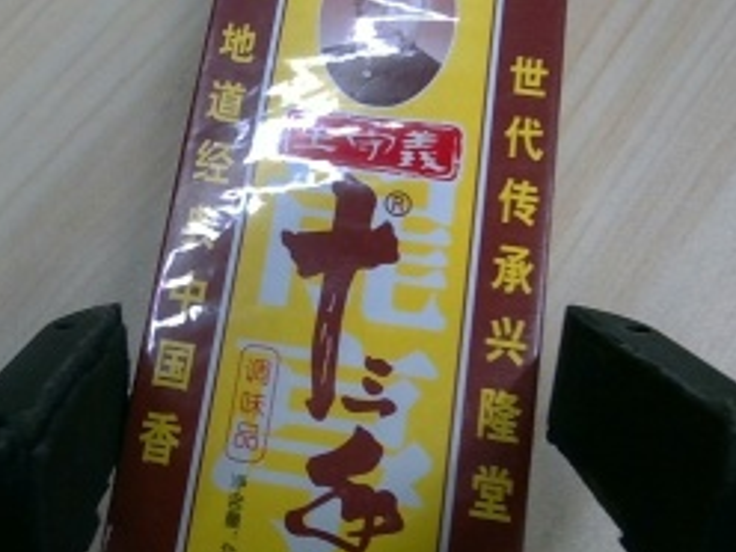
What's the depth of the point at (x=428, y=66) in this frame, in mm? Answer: 106 millimeters.
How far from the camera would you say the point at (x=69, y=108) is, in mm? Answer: 130 millimeters.
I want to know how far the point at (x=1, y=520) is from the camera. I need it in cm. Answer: 5.8 centimeters.
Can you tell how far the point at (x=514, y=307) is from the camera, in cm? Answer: 9.6 centimeters.
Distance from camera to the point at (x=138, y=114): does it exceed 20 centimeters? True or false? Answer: False.
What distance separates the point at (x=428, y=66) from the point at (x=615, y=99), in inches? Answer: 2.0 inches.
